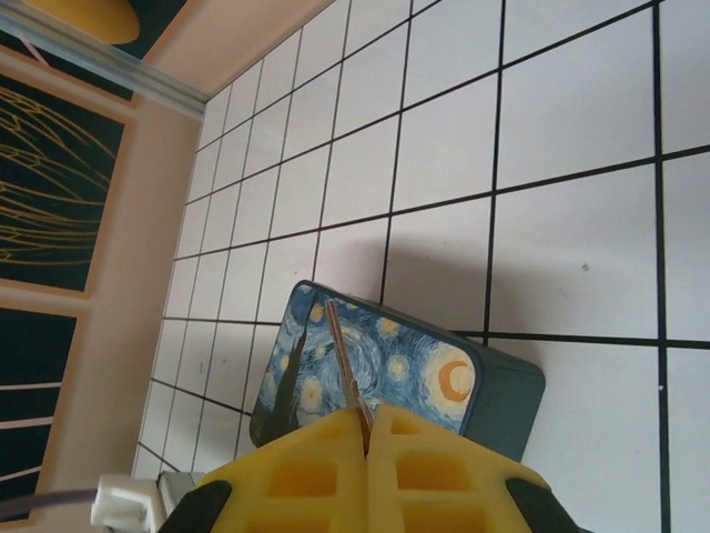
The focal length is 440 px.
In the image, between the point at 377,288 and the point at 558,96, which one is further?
the point at 377,288

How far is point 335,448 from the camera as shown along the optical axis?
7.3 cm

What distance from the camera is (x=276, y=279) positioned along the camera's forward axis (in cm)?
49.7

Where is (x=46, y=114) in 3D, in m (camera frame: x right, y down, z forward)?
(-0.500, -0.253, 0.703)

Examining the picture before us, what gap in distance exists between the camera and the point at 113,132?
0.767 metres

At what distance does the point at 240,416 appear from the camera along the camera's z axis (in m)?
0.493

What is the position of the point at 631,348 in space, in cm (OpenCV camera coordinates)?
(14.5, 4.0, 22.8)

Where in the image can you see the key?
(342, 356)

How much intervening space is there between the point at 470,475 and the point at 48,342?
31.49 inches

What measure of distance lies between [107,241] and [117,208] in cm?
6.1

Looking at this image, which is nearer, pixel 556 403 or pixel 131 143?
pixel 556 403

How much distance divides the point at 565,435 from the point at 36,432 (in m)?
0.754

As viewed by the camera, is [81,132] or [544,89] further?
[81,132]

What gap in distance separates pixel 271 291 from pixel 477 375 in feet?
1.095

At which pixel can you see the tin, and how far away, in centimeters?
(422, 372), 22.9 centimeters

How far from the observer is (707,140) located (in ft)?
0.732

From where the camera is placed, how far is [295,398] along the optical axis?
0.300 metres

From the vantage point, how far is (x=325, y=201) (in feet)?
1.508

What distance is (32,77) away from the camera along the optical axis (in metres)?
0.694
